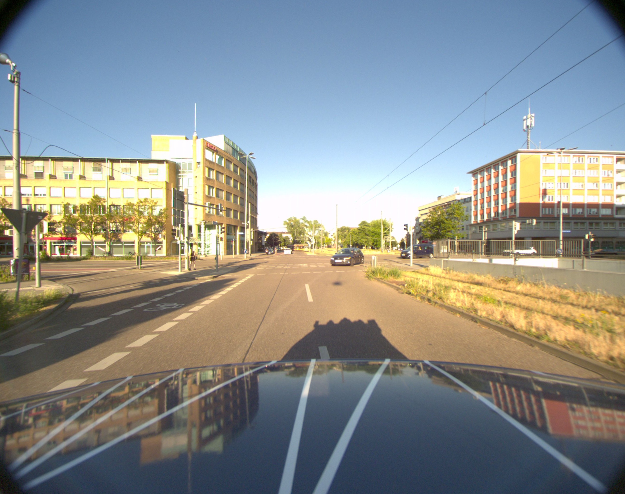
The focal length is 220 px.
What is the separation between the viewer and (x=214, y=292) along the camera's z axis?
873cm

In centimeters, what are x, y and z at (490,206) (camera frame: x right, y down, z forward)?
(4425, -1060, 5484)

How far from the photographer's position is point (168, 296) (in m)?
8.48

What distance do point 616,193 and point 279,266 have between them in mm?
77998

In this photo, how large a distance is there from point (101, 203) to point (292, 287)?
50.2 metres

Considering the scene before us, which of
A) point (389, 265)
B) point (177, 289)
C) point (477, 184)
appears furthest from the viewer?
point (477, 184)

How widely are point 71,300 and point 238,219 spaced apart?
45.2 m

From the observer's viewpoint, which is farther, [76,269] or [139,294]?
[76,269]

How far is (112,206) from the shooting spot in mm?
44702

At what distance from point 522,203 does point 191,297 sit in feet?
212

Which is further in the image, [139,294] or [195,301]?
[139,294]

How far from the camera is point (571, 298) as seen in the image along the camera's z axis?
6051mm

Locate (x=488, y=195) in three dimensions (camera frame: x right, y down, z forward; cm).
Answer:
(4443, -1378, 5572)

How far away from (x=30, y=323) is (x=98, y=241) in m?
53.6

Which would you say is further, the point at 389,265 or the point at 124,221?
the point at 124,221

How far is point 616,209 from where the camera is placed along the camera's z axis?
50.4m

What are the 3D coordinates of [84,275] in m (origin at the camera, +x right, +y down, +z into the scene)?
(-16.92, 1.92, 16.16)

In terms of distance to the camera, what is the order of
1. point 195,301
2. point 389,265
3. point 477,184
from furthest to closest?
point 477,184
point 389,265
point 195,301

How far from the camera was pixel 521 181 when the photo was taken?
47591mm

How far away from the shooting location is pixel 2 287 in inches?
433

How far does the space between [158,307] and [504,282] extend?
1194 cm

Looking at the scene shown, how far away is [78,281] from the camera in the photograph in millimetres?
13262

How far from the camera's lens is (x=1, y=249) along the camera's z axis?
133ft
